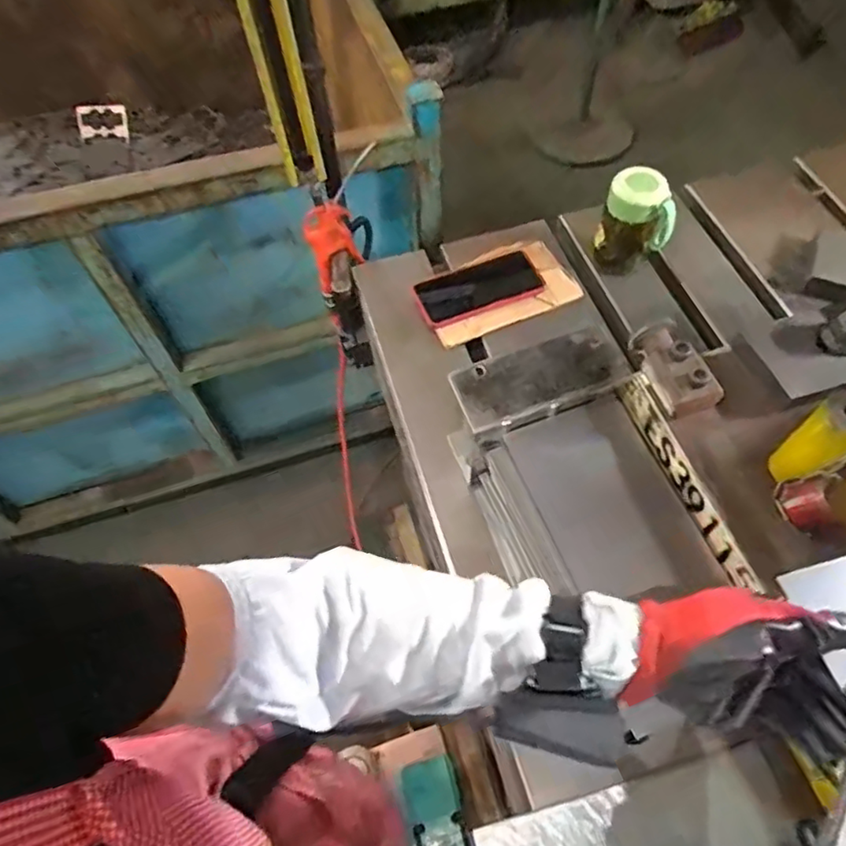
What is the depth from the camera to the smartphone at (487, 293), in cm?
79.4
